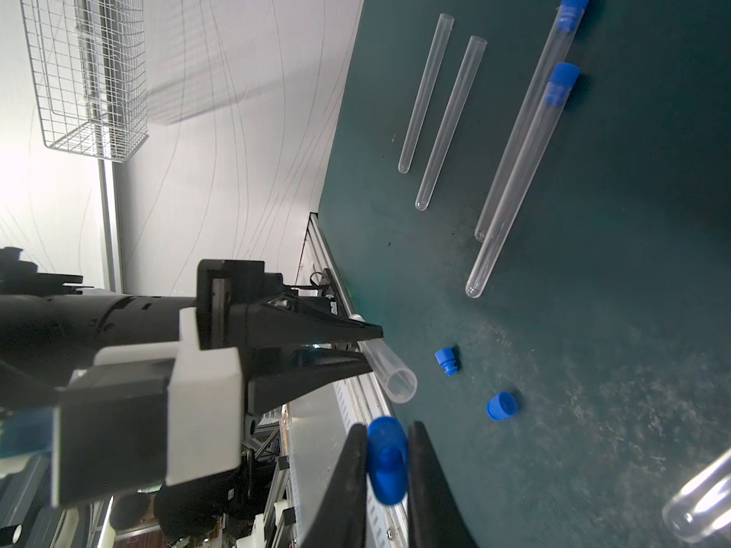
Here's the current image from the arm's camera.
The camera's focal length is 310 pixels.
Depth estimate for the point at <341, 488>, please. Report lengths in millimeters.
73 mm
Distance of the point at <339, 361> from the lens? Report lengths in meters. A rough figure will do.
0.19 m
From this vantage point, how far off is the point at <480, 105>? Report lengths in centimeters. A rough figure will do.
27 cm
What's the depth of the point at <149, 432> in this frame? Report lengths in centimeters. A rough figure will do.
10 cm
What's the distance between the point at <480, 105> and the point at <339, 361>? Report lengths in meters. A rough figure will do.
0.24 m
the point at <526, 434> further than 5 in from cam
yep
